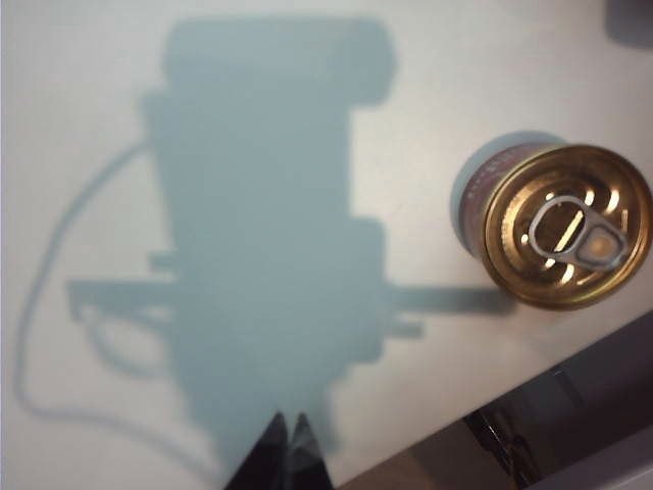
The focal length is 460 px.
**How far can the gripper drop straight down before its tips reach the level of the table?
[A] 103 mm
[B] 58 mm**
A

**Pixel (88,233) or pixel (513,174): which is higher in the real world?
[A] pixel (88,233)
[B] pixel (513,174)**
B

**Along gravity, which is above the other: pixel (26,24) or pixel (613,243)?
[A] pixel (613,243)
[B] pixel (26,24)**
A

